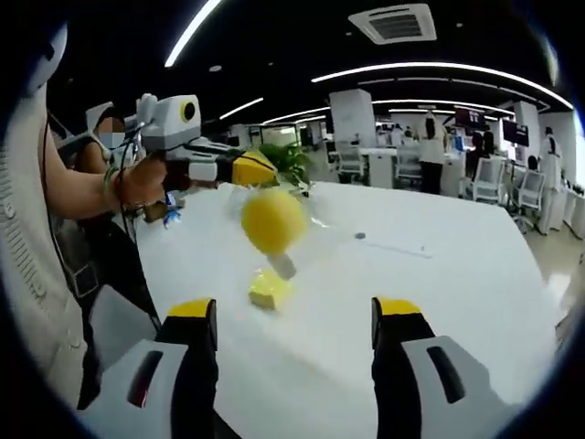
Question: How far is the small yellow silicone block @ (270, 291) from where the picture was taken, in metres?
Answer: 0.38 metres

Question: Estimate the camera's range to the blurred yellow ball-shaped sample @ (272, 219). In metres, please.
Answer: 0.22 metres

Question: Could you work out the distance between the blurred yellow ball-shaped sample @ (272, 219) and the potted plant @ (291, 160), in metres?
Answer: 0.65 metres

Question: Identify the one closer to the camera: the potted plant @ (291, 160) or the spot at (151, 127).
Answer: the spot at (151, 127)

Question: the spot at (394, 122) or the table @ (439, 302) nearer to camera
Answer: the table @ (439, 302)

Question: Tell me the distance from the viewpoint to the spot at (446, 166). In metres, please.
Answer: 2.10 metres

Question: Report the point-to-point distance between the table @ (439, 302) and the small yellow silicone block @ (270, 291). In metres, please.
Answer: 0.37 metres

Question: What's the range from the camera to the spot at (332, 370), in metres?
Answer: 0.23 metres

